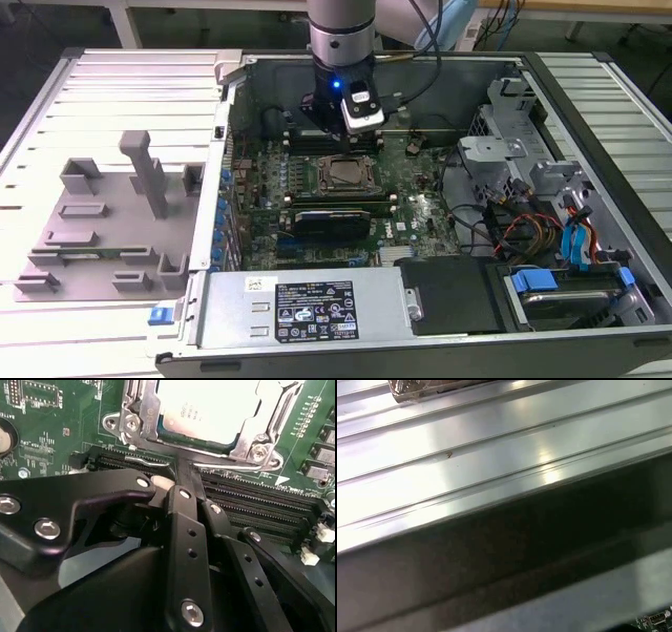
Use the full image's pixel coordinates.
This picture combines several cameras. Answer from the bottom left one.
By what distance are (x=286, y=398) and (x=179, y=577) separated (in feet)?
0.360

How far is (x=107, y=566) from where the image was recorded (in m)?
0.076

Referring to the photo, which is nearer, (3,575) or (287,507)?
(3,575)

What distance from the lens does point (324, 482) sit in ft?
0.544

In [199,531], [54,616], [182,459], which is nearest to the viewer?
[54,616]

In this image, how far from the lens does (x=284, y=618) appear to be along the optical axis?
7.7 cm

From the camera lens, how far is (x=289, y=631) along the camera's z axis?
73 millimetres

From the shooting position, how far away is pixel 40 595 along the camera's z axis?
0.217 ft

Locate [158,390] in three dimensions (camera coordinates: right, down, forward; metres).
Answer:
(-0.005, -0.057, 0.137)

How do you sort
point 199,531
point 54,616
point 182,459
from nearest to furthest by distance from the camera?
1. point 54,616
2. point 199,531
3. point 182,459

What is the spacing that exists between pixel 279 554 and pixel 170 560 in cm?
6.0

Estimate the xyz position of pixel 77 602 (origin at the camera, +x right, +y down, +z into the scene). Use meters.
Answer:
(-0.019, 0.021, 0.062)

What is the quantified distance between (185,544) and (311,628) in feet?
0.156

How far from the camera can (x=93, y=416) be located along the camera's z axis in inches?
6.09

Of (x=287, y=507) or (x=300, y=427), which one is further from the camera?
(x=287, y=507)

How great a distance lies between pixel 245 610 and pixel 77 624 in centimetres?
4.4

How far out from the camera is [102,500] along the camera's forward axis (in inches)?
3.62

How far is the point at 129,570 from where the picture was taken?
0.077 meters

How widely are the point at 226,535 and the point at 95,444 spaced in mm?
98

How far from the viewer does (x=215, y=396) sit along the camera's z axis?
0.135 meters

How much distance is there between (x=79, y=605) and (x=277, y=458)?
13.5 centimetres

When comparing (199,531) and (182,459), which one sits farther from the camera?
(182,459)

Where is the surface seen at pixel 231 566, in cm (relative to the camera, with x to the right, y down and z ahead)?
(2.0, 1.9, 9.2)
